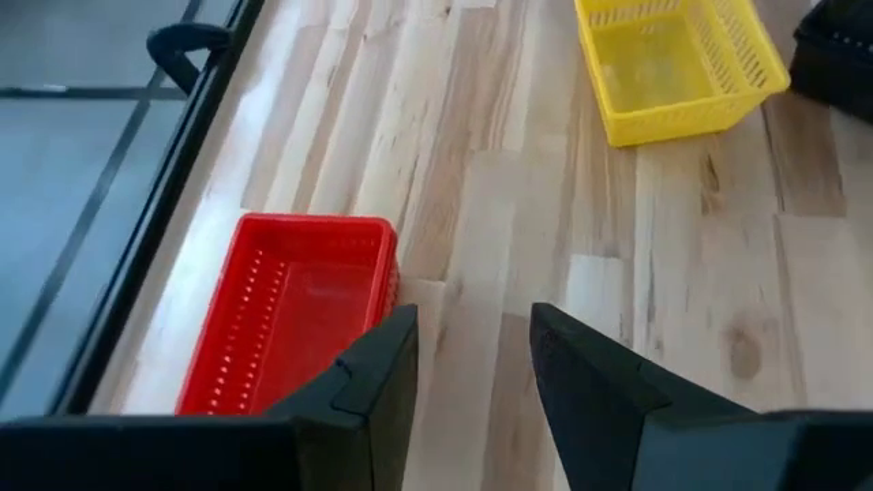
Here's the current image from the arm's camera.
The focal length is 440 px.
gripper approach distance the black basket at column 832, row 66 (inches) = 9.4
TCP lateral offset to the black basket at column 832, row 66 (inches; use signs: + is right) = +10.5
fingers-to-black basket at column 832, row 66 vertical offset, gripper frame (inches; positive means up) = +2.8
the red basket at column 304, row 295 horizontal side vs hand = left
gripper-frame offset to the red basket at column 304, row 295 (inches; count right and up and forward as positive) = (-4.6, -3.8, +8.4)
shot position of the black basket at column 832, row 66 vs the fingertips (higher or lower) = higher
